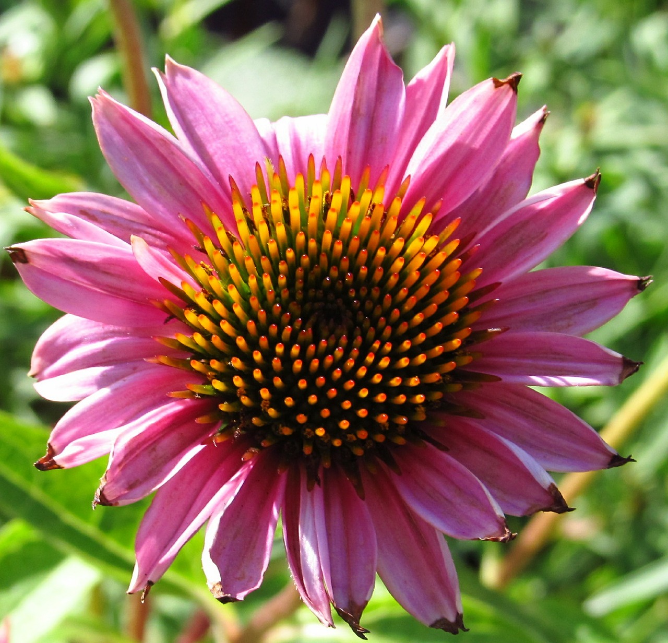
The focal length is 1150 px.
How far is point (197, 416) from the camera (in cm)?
12.5
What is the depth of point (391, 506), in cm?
12.5
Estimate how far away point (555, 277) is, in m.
0.128
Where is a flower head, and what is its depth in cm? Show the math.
Pixel: (323, 333)
Edge pixels: (28, 286), (636, 366)
Span in pixels = √((636 - 28)² + (366 - 286)²) = 613 px
Real span ≈ 6.8 cm
Distance from the camera = focal length · real span / span in pixels = 1150 · 6.8 / 613 = 12.8 cm
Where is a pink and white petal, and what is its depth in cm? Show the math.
Pixel: (366, 109)
Edge pixels: (354, 185), (378, 15)
Span in pixels = √((378 - 354)² + (185 - 15)²) = 172 px
Real span ≈ 2.0 cm
Distance from the camera = focal length · real span / span in pixels = 1150 · 2.0 / 172 = 13.4 cm
